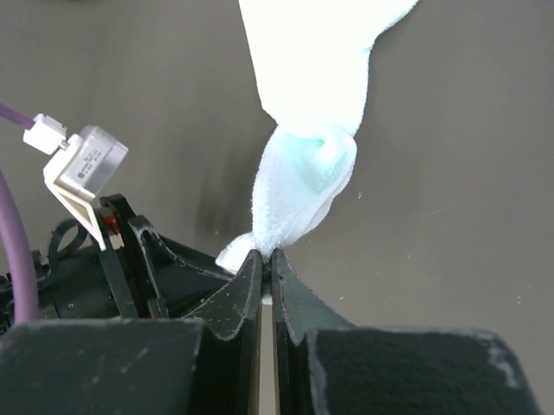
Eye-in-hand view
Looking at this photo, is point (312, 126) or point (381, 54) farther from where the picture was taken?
point (381, 54)
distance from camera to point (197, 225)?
roughly 14.6 inches
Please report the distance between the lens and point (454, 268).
roughly 13.2 inches
